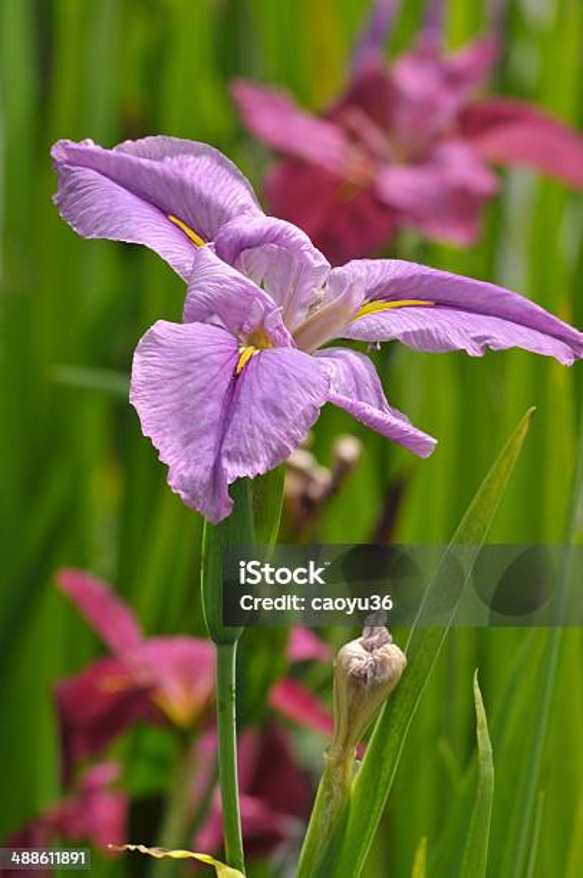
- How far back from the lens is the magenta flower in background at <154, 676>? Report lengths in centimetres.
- 72.0 centimeters.
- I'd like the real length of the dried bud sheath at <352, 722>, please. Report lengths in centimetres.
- around 5.9 centimeters
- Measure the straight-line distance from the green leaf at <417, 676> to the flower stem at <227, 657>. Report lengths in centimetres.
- 4.3 centimeters
